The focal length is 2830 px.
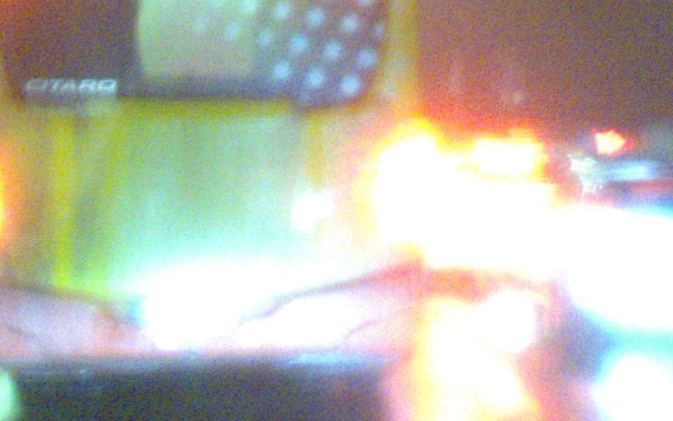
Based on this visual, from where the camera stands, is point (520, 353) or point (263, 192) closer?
point (263, 192)

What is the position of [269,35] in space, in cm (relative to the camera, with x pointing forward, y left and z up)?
(1499, 35, 92)

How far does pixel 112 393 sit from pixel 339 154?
176 cm

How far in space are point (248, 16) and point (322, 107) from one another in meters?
0.61

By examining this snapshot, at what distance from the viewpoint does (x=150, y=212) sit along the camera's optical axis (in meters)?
15.0

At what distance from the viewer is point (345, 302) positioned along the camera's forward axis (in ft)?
49.5

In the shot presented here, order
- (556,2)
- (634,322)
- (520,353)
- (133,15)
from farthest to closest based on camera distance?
(556,2) > (520,353) > (634,322) > (133,15)

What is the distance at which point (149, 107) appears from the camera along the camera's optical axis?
15.0 m

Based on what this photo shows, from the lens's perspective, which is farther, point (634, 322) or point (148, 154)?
point (634, 322)

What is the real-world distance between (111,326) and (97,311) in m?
0.11

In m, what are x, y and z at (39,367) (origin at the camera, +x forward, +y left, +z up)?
(15.15, 1.59, -0.83)

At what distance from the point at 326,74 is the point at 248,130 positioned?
51cm

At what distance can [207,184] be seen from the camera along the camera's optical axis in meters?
15.0

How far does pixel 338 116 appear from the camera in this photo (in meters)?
15.0

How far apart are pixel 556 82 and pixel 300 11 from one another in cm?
5473

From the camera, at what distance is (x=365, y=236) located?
1506cm

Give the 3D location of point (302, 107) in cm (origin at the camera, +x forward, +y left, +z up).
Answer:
(1506, 18, 55)

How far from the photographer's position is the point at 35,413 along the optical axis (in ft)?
49.4

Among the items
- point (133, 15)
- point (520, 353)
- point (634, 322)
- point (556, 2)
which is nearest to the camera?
point (133, 15)

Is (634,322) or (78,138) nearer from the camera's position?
(78,138)

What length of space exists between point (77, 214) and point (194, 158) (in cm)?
69

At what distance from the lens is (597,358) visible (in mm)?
21597

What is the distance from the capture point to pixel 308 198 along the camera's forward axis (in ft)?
49.3
